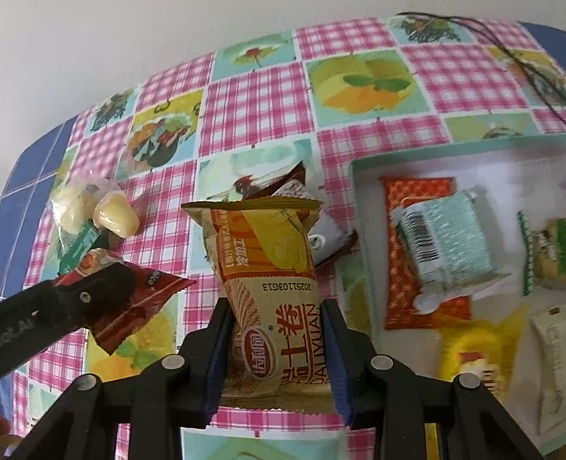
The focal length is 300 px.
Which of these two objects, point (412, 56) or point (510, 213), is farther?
point (412, 56)

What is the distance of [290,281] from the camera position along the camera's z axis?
0.364ft

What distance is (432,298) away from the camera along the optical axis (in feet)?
0.524

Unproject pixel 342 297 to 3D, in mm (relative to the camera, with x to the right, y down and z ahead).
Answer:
(42, 47, 205)

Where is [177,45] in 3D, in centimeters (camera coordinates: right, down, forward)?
(-15.9, -28.3, 37.5)

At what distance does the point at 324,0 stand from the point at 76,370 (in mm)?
548

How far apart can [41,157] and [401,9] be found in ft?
2.314

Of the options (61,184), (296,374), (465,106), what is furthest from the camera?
(61,184)

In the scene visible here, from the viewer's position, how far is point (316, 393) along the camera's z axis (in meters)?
0.099

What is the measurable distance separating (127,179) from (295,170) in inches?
8.25

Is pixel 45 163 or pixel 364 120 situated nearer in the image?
pixel 364 120

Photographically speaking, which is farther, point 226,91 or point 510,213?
point 226,91

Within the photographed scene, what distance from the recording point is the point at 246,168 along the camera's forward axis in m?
0.276

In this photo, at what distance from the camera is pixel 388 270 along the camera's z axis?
195 millimetres

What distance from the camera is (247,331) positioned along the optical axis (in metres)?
0.099

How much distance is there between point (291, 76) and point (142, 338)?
31.5 cm

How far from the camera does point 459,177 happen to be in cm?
21.3

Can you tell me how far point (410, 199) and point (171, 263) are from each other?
0.207 meters

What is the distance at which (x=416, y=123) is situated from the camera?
0.820ft

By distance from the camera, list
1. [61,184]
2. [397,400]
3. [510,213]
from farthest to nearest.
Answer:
[61,184]
[510,213]
[397,400]

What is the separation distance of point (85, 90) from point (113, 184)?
290mm

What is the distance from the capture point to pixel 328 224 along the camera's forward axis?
20.3cm

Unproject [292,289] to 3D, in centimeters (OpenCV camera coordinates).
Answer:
(0.4, 2.2, 11.0)
